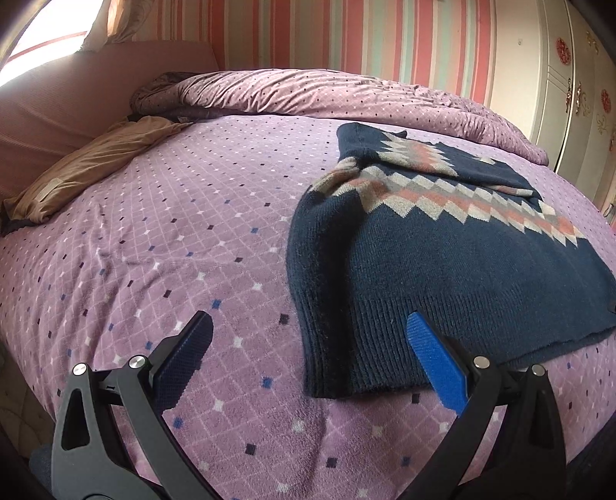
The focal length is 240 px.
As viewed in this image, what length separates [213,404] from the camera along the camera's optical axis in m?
0.121

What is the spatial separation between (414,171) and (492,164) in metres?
0.295

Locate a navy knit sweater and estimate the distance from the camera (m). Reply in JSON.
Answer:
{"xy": [442, 262], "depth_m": 0.200}

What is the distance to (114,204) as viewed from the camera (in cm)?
29.4

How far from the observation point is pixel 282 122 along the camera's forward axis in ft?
2.172

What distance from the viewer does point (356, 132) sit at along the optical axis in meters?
0.467

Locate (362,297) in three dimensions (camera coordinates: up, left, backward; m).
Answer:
(-0.038, -0.041, -0.174)

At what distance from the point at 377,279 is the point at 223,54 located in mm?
2034

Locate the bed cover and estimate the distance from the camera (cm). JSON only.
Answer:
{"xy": [173, 250], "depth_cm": 21.4}

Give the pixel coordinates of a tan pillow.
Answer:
[89, 162]

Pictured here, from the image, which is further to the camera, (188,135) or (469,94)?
(469,94)

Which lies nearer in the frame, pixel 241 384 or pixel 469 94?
pixel 241 384

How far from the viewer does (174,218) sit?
0.843 ft

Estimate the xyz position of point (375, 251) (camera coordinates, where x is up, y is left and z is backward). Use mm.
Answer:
(-4, -59, -204)

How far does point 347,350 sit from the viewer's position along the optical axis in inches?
5.56

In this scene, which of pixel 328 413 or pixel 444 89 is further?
pixel 444 89

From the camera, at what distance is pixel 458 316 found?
15.6 centimetres

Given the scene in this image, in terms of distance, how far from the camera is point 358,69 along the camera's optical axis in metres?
1.340

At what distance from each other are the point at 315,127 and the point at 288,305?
600 millimetres

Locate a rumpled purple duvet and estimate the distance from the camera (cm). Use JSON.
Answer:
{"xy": [327, 92], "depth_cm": 72.0}

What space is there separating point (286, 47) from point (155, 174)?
1.583m
